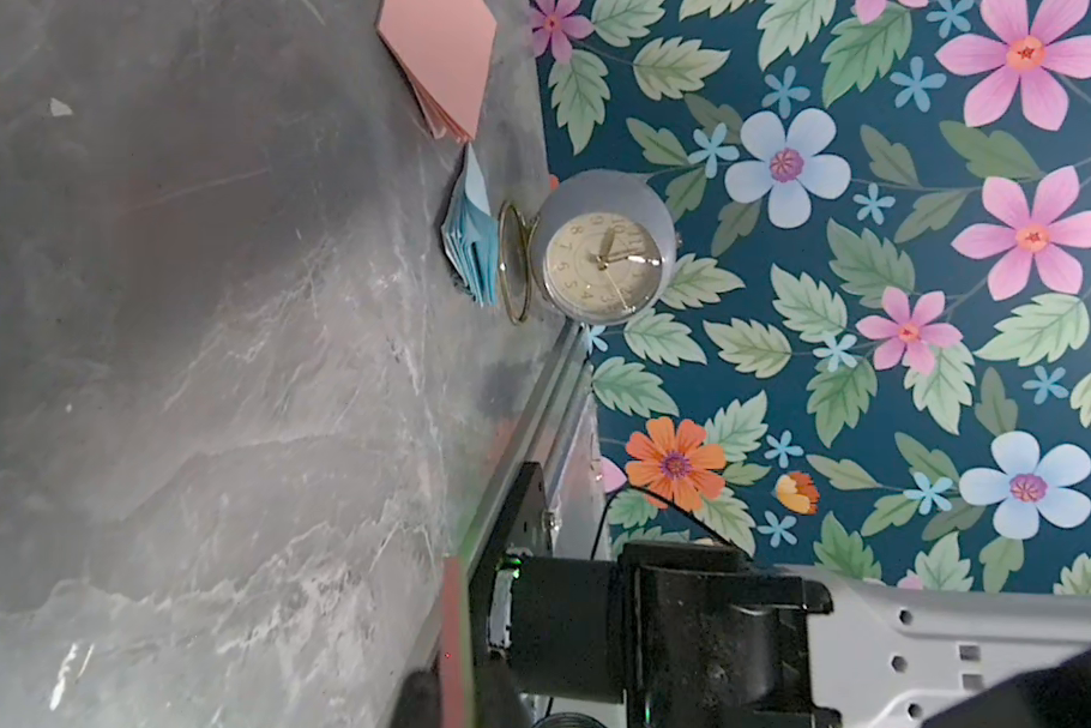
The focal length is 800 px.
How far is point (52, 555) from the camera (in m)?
0.17
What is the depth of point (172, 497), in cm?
20.2
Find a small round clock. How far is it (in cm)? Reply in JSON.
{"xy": [596, 244], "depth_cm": 47.6}
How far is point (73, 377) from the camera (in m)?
0.17
